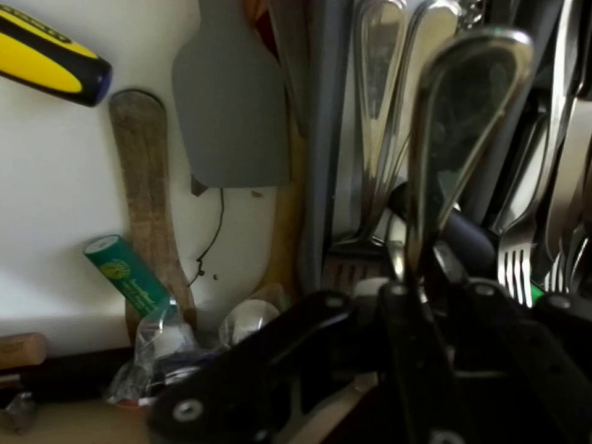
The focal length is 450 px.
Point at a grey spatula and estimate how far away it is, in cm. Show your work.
Position in the image: (227, 81)
Edge pixels: (174, 97), (283, 90)
Apparent span = sqrt((283 - 174)^2 + (97 - 90)^2) = 109 px
Physical span ≈ 5.3 cm
Depth = focal length * physical span / apparent span = 450 * 5.3 / 109 = 21.9 cm
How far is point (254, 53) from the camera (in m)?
0.214
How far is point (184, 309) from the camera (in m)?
0.324
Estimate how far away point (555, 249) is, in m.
0.313
